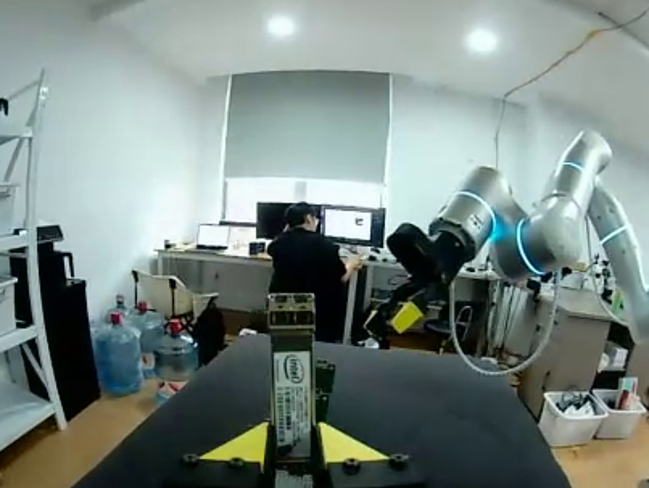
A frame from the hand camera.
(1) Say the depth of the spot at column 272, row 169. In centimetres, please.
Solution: Roughly 331.7 centimetres.
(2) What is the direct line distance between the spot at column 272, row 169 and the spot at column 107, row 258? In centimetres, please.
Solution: I'd say 180.5 centimetres.
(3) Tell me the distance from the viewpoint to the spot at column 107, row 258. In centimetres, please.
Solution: Looks like 211.0 centimetres.
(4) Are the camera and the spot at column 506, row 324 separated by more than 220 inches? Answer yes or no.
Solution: no
